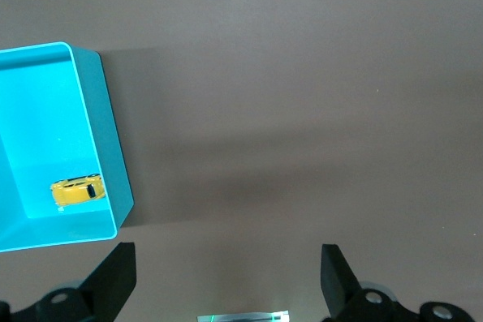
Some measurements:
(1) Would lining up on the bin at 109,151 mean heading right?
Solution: Nope.
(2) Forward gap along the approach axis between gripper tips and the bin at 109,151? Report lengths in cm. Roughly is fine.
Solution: 38 cm.
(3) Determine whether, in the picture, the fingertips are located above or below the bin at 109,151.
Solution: Below.
